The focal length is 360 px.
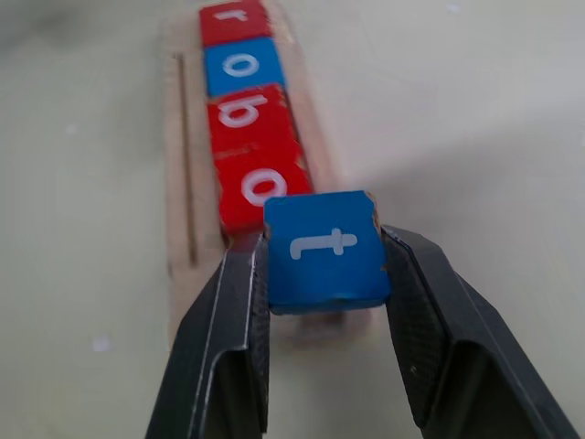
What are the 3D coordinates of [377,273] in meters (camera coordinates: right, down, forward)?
(0.021, 0.013, 0.086)

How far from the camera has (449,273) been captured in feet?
0.226

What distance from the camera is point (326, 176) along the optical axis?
0.419 feet

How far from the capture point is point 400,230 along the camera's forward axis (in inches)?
3.64

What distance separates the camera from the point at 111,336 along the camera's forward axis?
11.0 cm

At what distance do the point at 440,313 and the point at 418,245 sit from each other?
2.1cm

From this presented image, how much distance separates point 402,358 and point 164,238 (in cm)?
8.5

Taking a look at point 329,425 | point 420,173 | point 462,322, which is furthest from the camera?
point 420,173

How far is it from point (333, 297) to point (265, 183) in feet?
0.163

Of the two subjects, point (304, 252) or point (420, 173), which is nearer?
point (304, 252)

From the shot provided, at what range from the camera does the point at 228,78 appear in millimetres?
148

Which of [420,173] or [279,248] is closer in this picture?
[279,248]

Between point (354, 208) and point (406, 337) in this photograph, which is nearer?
point (406, 337)

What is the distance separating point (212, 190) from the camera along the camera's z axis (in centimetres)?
12.8

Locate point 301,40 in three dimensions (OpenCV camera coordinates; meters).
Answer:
(0.006, -0.084, 0.169)

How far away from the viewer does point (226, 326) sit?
0.061 metres

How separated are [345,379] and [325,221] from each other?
0.042m

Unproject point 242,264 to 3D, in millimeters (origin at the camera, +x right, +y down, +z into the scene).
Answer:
(-10, 10, 76)

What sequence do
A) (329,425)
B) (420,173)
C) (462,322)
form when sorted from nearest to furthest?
1. (462,322)
2. (329,425)
3. (420,173)

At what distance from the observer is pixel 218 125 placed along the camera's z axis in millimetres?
134

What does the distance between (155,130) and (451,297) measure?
130 millimetres

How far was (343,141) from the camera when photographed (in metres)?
0.139

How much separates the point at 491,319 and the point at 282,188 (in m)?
0.073
